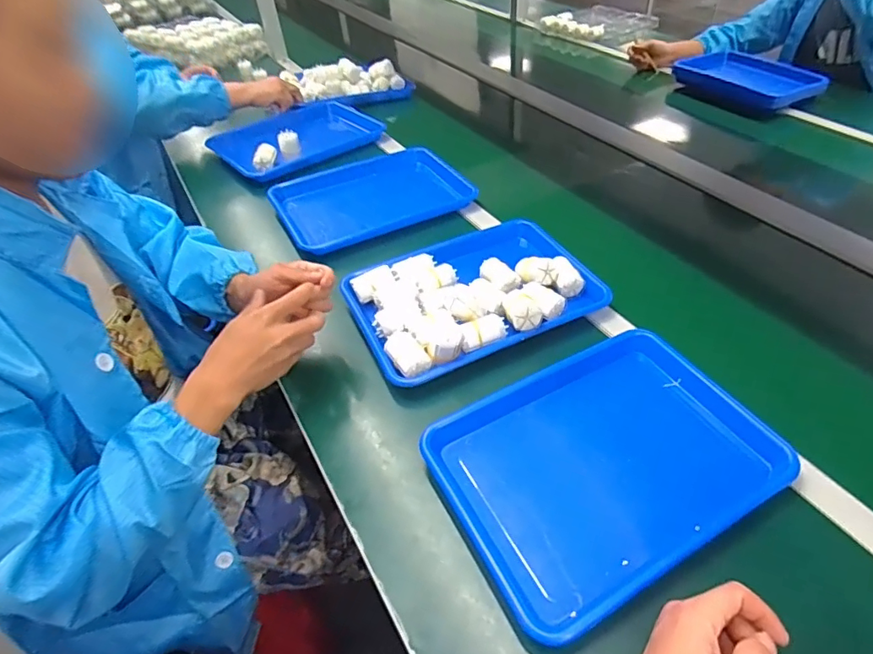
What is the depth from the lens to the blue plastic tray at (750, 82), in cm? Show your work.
Edge pixels: (675, 62), (813, 97)
Actual span across the view ≈ 39.1 cm
Apparent span = √((813 - 675)² + (97 - 62)²) = 142 px
Focal length ≈ 510 px
Distance = focal length · actual span / apparent span = 510 · 39.1 / 142 = 140.4 cm
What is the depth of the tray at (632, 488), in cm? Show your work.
Edge pixels: (517, 626), (780, 436)
Actual span across the view ≈ 35.0 cm
Apparent span = √((780 - 517)² + (626 - 436)²) = 324 px
Distance = focal length · actual span / apparent span = 510 · 35.0 / 324 = 55.1 cm
